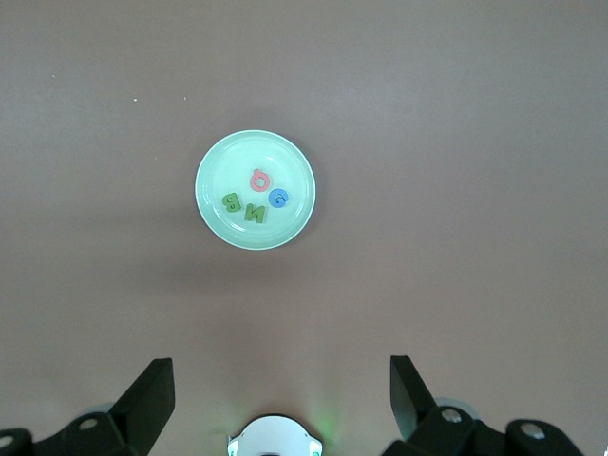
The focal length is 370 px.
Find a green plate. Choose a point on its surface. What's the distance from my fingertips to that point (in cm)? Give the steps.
Where the fingertips would meet: pixel (281, 363), depth ≈ 16.4 cm
Green plate: pixel (254, 185), depth ≈ 62.4 cm
Forward = object depth − fingertip depth = 62.4 − 16.4 = 46.0 cm
Right of the fingertips ≈ -7.7 cm
Down from the fingertips ≈ -13.4 cm
Straight-line distance = √(forward² + right² + down²) = √(46.0² + (-7.7)² + (-13.4)²) = 48.5 cm
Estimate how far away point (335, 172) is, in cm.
62.1
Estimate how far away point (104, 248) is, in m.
0.653
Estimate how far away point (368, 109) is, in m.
0.598
